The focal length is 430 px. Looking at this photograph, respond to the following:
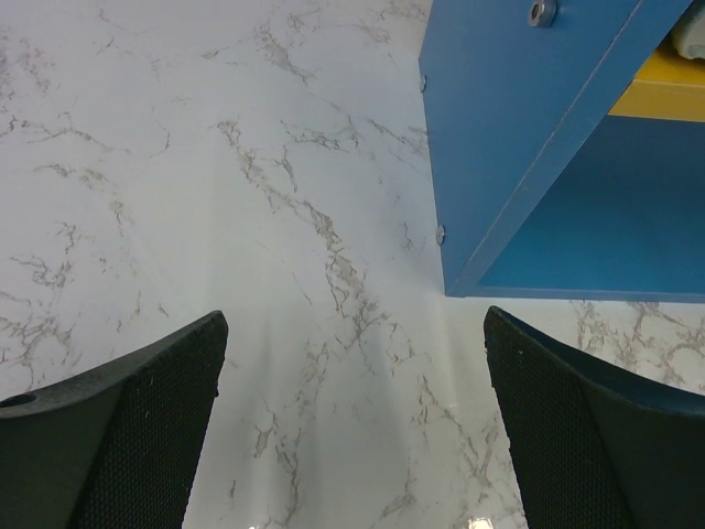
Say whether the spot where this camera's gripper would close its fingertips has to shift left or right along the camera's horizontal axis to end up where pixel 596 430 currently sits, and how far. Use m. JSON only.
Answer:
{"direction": "right", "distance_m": 0.047}

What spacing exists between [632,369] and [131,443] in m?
0.24

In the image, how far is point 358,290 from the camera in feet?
0.77

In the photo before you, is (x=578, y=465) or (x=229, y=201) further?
(x=229, y=201)

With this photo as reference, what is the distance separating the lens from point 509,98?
0.16 m

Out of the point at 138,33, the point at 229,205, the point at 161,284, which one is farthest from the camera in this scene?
the point at 138,33

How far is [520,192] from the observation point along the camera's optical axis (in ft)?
0.51

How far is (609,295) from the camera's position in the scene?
240 millimetres

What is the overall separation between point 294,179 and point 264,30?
0.486 feet

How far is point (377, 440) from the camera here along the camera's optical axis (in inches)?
7.83

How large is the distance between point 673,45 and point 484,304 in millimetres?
147

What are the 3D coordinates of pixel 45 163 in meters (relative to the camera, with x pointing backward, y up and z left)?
(-0.255, 0.062, 0.188)

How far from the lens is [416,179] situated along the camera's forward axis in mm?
275

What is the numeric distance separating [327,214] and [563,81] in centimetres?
15.4

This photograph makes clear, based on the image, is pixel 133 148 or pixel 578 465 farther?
pixel 133 148

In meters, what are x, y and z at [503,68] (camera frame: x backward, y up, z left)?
(-0.169, 0.078, -0.057)

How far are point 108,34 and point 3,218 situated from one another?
0.16 meters

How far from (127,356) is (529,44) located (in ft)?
0.52

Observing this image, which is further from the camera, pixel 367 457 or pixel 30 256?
pixel 30 256

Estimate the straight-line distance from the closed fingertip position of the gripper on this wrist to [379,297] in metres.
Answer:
0.09

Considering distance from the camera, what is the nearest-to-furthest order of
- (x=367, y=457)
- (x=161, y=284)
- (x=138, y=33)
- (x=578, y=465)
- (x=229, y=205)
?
(x=578, y=465) → (x=367, y=457) → (x=161, y=284) → (x=229, y=205) → (x=138, y=33)

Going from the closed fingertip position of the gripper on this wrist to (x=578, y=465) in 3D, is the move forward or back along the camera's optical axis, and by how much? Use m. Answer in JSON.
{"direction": "back", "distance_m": 0.061}

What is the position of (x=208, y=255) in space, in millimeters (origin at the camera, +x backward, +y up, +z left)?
(-236, 6, 83)

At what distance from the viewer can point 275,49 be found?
322mm

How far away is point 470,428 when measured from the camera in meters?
0.20

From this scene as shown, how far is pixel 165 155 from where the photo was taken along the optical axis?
26.6 centimetres

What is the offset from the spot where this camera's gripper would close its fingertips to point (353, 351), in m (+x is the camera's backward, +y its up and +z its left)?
(-0.069, -0.024, 0.001)
